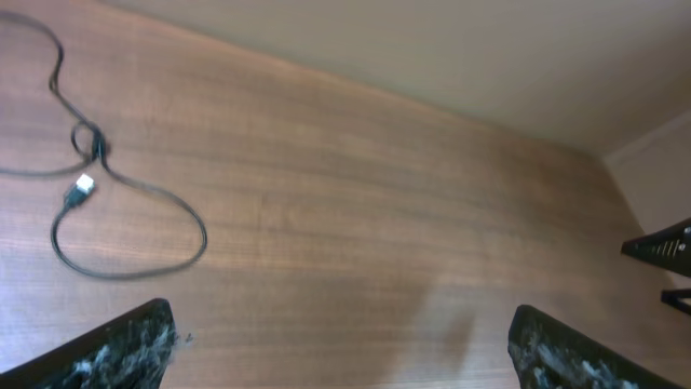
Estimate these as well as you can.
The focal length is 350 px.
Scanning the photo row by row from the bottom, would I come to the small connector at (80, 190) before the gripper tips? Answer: no
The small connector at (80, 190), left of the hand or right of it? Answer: left
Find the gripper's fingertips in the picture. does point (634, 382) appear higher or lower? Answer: lower
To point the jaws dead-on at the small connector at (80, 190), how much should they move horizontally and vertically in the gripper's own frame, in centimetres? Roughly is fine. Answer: left: 28, down: 8
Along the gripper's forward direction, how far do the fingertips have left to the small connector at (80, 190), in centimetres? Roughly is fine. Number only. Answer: 26
